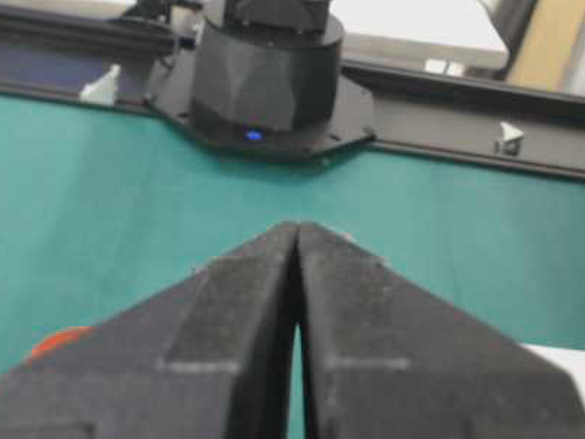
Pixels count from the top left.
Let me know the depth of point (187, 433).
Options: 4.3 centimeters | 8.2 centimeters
8.2 centimeters
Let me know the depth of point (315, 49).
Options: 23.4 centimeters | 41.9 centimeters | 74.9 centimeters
74.9 centimeters
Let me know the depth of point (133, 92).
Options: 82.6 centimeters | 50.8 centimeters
82.6 centimeters
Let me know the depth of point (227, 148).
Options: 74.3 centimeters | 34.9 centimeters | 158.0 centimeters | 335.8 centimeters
74.3 centimeters
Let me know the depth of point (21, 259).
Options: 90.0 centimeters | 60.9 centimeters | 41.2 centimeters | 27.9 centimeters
60.9 centimeters
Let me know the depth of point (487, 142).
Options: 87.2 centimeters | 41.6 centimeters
87.2 centimeters
